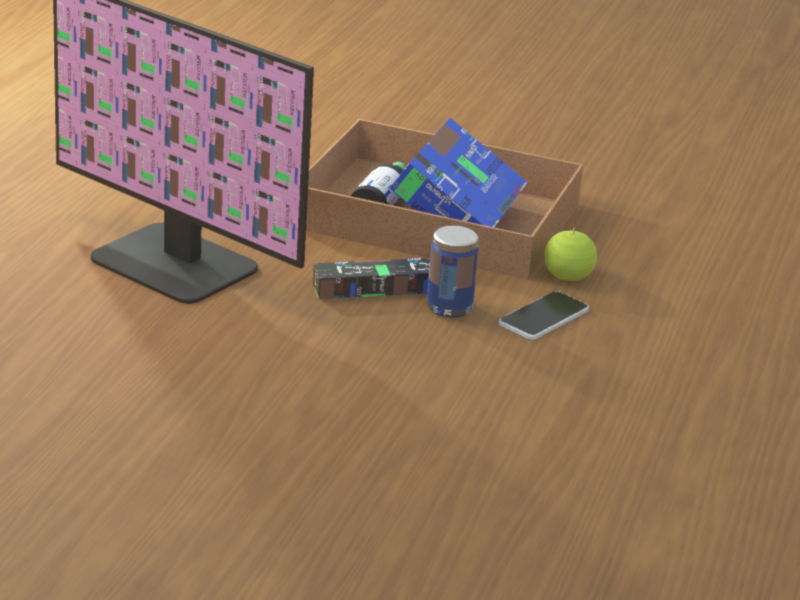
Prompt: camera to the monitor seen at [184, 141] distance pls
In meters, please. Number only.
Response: 2.92

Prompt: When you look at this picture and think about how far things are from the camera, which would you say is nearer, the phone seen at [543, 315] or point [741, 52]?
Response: phone seen at [543, 315]

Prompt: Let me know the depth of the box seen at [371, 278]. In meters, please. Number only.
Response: 2.97

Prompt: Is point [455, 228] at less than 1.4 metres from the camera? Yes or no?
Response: no

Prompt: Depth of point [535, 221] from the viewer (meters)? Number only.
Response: 3.24

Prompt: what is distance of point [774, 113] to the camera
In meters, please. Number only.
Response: 3.73

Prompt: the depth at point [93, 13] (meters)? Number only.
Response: 2.94

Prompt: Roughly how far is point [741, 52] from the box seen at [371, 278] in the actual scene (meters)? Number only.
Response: 1.35

